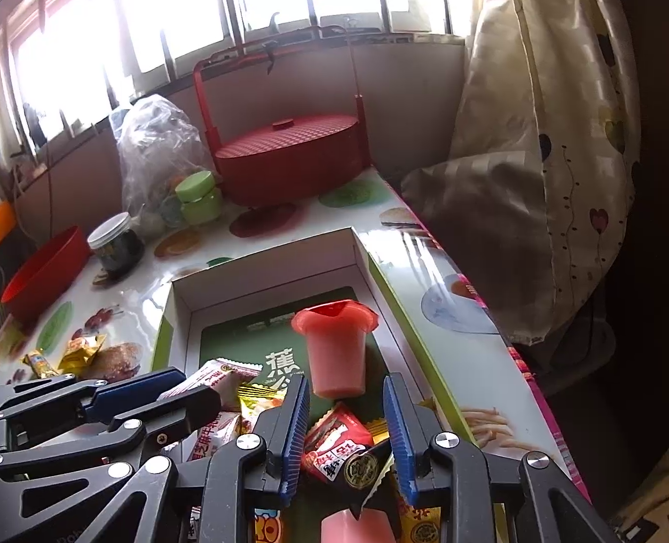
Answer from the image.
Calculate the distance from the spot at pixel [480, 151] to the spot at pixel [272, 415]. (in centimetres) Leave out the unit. 59.7
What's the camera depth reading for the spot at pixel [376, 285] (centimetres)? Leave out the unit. 19.6
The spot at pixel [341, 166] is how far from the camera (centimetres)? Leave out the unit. 38.5
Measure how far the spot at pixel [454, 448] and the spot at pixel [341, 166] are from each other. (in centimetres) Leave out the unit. 36.8
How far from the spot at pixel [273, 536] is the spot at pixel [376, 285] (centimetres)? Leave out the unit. 15.5
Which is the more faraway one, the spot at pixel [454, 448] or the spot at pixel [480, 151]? spot at pixel [480, 151]
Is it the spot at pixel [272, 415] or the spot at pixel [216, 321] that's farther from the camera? spot at pixel [216, 321]
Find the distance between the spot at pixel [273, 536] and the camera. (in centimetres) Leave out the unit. 8.6
